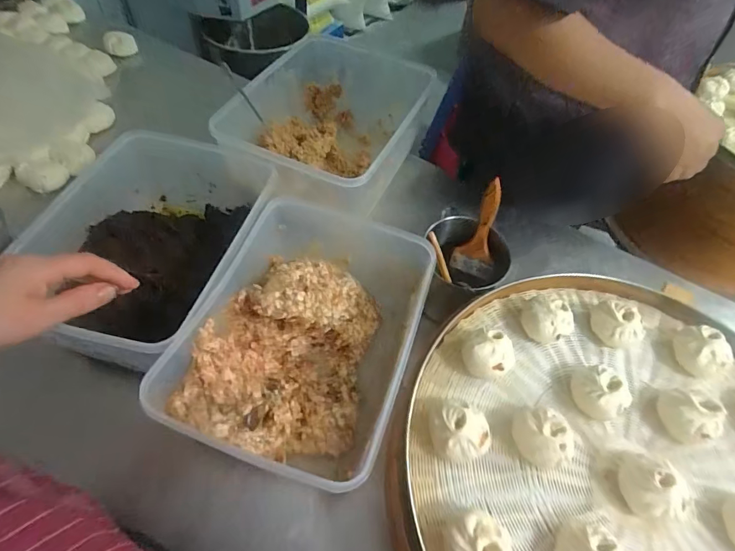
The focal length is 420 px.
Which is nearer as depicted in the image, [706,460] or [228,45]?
[706,460]

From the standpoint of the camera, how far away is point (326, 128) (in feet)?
2.704

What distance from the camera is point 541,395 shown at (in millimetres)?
504

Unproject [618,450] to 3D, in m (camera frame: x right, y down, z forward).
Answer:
(0.270, 0.188, 0.454)

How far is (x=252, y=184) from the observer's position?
0.677 meters

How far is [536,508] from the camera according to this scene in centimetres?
42.9

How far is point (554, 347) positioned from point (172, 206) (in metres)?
0.636

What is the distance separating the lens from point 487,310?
563 mm

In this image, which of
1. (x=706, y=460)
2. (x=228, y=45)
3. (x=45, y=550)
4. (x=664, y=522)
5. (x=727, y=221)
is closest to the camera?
(x=45, y=550)

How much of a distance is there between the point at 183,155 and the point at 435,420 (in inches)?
20.82

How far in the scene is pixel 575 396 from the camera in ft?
1.583

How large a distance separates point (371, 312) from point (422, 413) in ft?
0.557

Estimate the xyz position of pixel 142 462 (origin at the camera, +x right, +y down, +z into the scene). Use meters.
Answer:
(-0.328, 0.274, 0.616)

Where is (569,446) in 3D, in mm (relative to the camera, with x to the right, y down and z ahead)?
(205, 174, 427)

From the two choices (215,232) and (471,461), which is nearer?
(471,461)

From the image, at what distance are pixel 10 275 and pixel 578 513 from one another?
1.816ft

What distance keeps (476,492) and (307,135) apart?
0.627m

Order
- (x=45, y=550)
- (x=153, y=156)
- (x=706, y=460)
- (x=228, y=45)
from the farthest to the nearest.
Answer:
(x=228, y=45)
(x=153, y=156)
(x=706, y=460)
(x=45, y=550)

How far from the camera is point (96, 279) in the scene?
368mm

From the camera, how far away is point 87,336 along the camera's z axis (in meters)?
0.437

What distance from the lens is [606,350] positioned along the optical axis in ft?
1.780

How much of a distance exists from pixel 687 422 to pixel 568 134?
17.69 inches

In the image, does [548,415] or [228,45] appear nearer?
[548,415]
